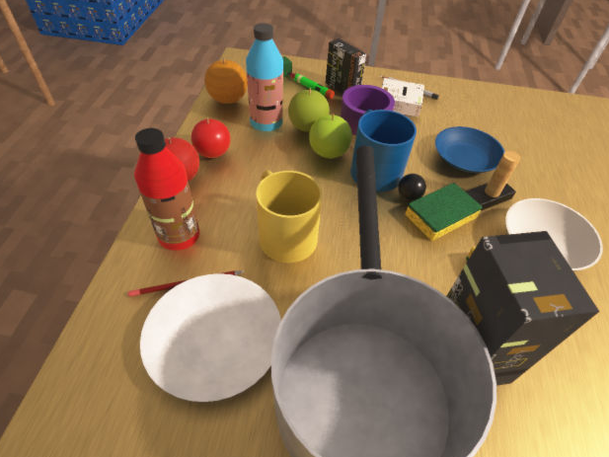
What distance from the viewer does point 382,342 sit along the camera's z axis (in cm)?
49.6

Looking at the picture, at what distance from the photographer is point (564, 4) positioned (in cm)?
226.4

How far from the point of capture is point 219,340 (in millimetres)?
490

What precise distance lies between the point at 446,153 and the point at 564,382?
1.342 ft

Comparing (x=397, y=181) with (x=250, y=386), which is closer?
(x=250, y=386)

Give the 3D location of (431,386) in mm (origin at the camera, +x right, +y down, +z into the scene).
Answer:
(145, 180, 464)

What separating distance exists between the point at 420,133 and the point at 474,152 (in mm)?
101

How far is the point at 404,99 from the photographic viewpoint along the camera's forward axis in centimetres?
79.9

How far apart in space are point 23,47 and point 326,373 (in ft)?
5.978

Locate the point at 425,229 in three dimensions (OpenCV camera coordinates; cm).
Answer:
(17.9, 0.2, 60.8)

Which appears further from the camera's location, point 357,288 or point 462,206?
point 462,206

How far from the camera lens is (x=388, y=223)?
62.8cm

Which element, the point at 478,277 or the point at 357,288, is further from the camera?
the point at 357,288

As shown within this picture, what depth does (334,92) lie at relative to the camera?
830 millimetres

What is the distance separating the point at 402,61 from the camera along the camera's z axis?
2226mm

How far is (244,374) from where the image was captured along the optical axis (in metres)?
0.455

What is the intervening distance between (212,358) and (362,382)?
6.85 inches
